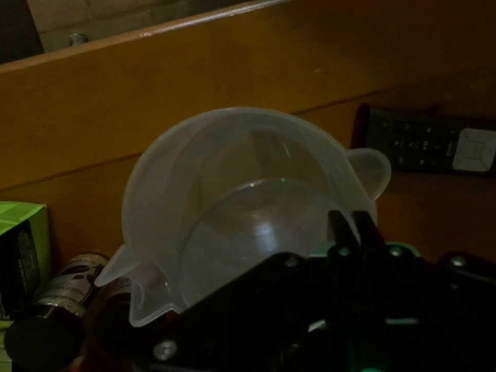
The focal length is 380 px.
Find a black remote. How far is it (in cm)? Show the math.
Location: (470, 147)
Edges: (463, 174), (468, 118)
Size in pixels = √((468 − 463)² + (174 − 118)²) = 56 px
Actual size ≈ 4.4 cm
Distance = focal length × actual size ÷ size in pixels = 380 × 4.4 ÷ 56 = 29.9 cm
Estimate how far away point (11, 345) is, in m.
0.242
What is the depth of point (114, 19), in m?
1.043
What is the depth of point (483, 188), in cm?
34.1
